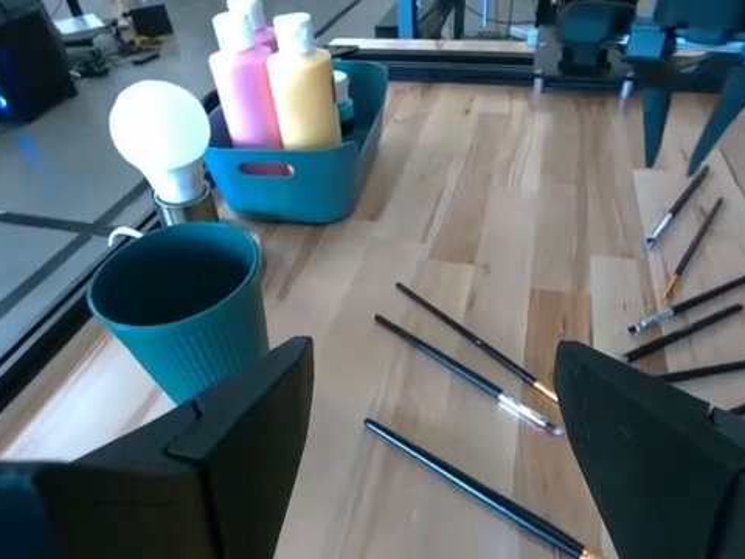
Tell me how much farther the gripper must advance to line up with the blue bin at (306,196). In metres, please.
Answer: 0.32 metres.
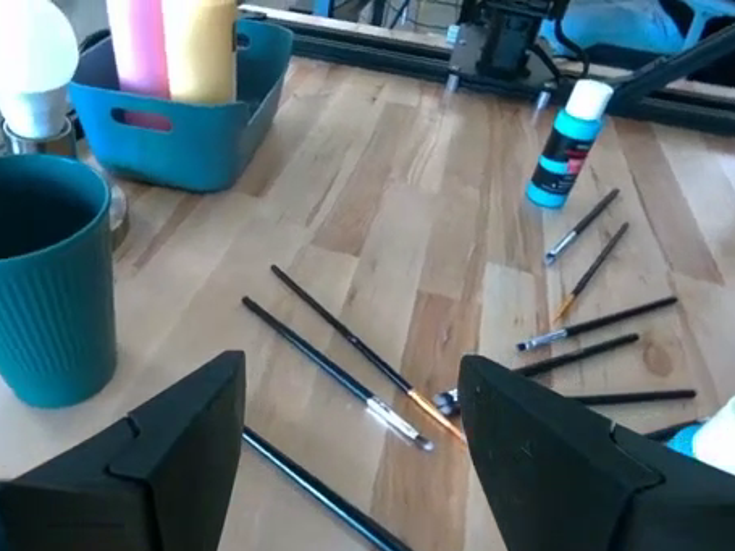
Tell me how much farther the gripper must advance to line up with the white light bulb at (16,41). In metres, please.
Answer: 0.20 metres.
